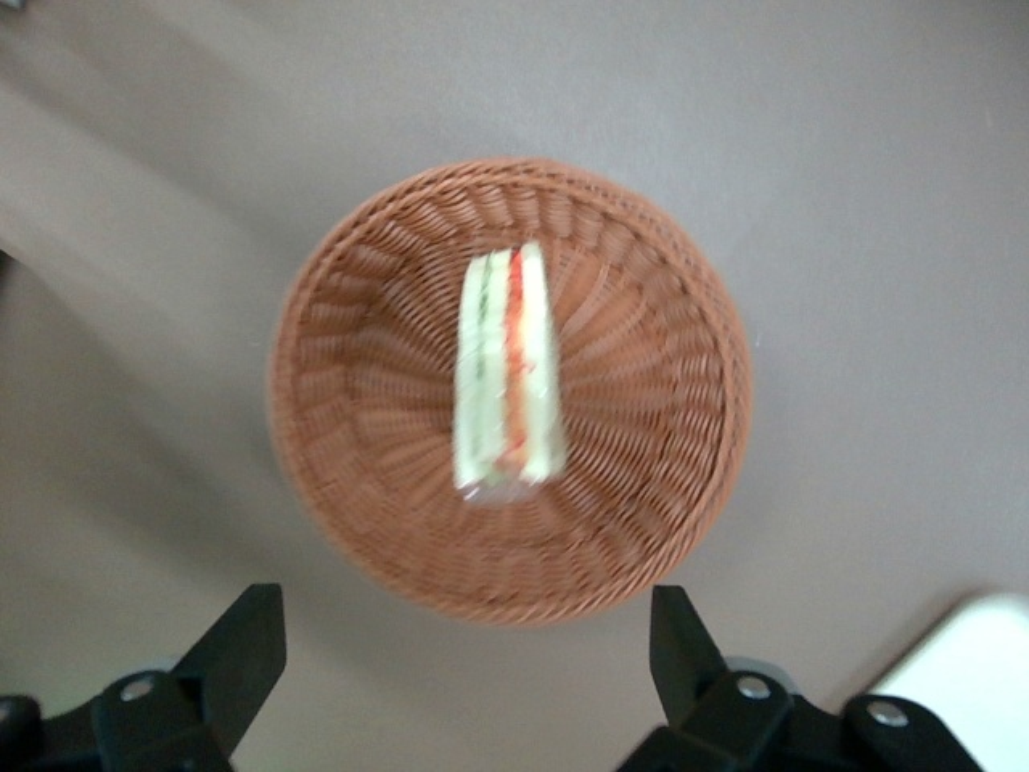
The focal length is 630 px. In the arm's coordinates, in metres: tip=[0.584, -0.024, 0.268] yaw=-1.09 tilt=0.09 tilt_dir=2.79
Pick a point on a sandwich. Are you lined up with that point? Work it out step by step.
Sandwich: pixel (510, 370)
Going straight down, the gripper lands at: (513, 429)
Gap right in the image ≈ -0.003 m
Gap up in the image ≈ 0.025 m
Image right, in the arm's axes = (cos(yaw), sin(yaw)) = (cos(-1.09), sin(-1.09)) = (0.462, -0.887)
Image up, in the arm's axes = (-sin(yaw), cos(yaw)) = (0.887, 0.462)
Move = gap right × image right + gap up × image up = -0.003 × (0.462, -0.887) + 0.025 × (0.887, 0.462) = (0.021, 0.014) m
Target = tip + move = (0.584, -0.024) + (0.021, 0.014) = (0.605, -0.010) m
Length of the move = √(0.021² + 0.014²) = 0.025 m
Lined up (within 0.02 m)? 0.025 ≥ 0.02, so no
